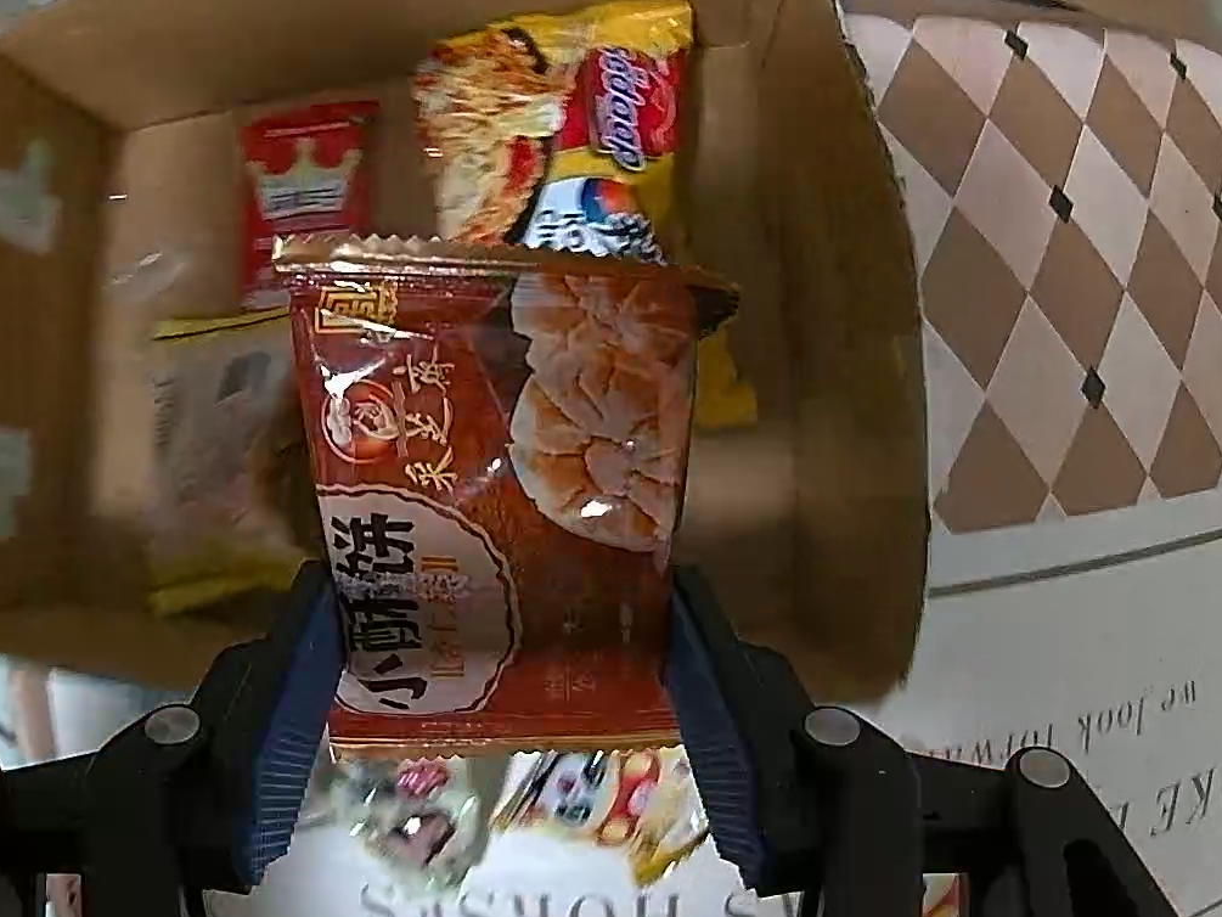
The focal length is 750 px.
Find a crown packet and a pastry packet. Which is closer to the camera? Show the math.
Crown packet: pixel (308, 196), depth ~ 33.1 cm
Pastry packet: pixel (506, 488), depth ~ 11.3 cm
Comparison: 11.3 < 33.1
Answer: pastry packet
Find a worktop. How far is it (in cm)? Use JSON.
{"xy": [1114, 318], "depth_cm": 27.5}
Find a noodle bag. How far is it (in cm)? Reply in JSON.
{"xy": [567, 123], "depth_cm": 28.1}
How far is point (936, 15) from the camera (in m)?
0.311
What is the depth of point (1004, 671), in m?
0.267
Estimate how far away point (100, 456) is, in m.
0.341
